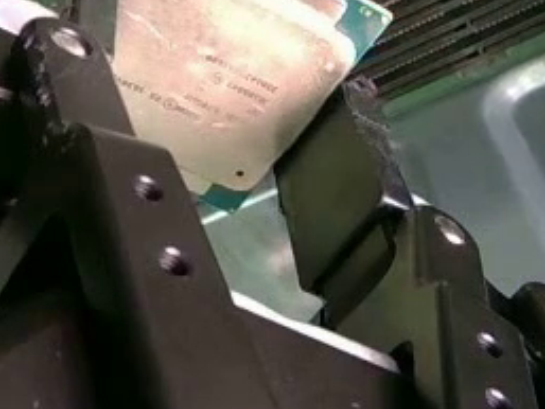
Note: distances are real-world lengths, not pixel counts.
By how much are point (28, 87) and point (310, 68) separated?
55 millimetres

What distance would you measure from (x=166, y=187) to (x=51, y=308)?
19 millimetres

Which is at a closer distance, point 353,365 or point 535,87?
point 353,365

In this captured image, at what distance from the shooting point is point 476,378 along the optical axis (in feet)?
0.315

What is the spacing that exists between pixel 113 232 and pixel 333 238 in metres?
0.061

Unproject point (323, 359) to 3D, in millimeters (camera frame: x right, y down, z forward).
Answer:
(5, 17, 95)

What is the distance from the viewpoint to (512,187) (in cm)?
22.3

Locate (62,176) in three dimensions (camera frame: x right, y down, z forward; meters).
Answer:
(-0.024, -0.003, 0.093)

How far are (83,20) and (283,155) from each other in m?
0.047

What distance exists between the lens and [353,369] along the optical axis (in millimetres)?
97

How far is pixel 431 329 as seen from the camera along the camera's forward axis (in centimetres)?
10.4

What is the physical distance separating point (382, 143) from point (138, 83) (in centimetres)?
4.2

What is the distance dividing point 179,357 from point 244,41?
0.261ft

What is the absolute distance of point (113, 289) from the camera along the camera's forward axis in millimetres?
77

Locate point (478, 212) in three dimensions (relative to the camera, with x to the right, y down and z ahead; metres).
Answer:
(0.051, 0.002, 0.222)

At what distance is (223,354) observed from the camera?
0.075 meters

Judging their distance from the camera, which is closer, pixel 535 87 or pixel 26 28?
pixel 26 28

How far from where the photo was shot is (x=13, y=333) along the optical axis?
0.074m

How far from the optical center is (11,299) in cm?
10.0

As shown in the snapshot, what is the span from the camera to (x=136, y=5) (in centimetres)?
13.5
